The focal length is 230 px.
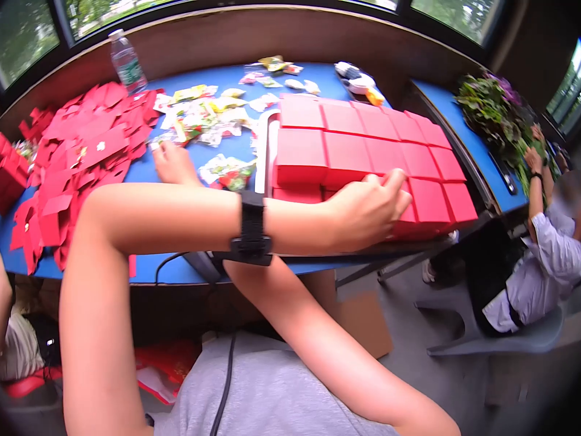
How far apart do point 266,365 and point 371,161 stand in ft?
1.021

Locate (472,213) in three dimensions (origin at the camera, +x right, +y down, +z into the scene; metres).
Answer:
(0.317, -0.004, 0.294)

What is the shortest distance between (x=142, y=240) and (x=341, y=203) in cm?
18.6

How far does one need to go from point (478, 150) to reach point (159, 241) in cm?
83.4

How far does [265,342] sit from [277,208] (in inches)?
12.31

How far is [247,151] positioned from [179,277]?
10.00 inches

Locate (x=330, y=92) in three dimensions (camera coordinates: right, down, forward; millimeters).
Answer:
(109, -324, 513)

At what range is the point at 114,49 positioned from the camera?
299 mm

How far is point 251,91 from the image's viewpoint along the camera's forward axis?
0.487 meters

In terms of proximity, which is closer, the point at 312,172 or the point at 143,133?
the point at 312,172

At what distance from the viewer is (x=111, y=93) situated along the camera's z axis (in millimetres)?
427

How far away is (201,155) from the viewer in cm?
39.0

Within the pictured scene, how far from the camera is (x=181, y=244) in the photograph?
0.166 m

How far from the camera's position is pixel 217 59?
52.0 centimetres

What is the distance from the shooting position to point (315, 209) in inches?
8.20

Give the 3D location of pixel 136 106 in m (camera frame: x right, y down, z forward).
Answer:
(-0.381, -0.274, 0.407)

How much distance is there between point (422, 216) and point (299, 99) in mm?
268

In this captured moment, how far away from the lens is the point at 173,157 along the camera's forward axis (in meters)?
0.310

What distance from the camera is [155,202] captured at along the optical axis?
153mm
